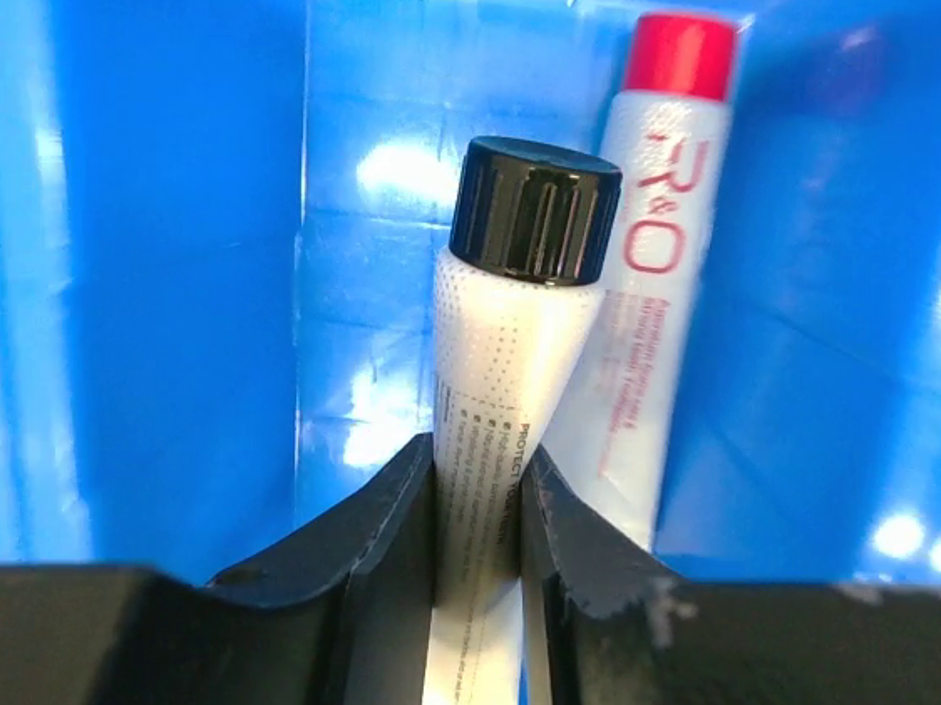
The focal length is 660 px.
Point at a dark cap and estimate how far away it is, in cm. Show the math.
Position in the image: (534, 203)
Opposite edges: (457, 197), (610, 227)
Apparent size = √((610 − 457)² + (227 − 197)²) = 156 px
Real size ≈ 2.5 cm
Depth = focal length × real size ÷ apparent size = 660 × 2.5 ÷ 156 = 10.6 cm
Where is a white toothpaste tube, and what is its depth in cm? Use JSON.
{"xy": [606, 441], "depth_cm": 20.2}
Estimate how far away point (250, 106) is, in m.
0.16
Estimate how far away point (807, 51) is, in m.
0.15
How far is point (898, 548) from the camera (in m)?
0.12
